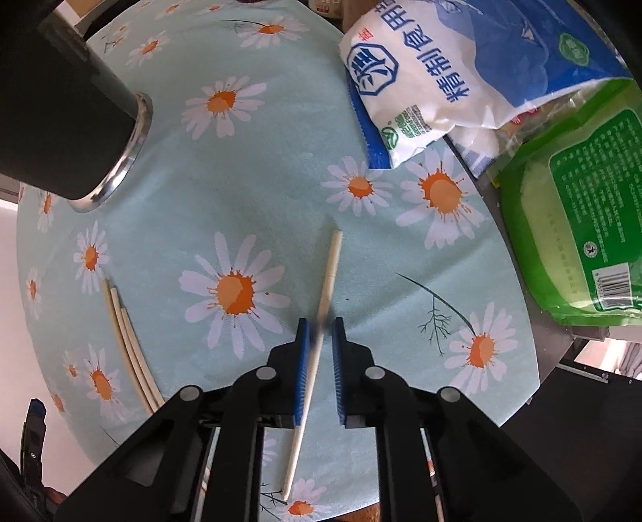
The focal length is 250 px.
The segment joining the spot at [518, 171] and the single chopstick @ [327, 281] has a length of 14 centimeters.
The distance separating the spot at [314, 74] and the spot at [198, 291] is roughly 17 centimeters.
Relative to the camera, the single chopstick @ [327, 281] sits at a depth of 13 centimeters.
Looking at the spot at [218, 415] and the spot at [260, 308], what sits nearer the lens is the spot at [218, 415].
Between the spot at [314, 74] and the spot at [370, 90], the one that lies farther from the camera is the spot at [314, 74].
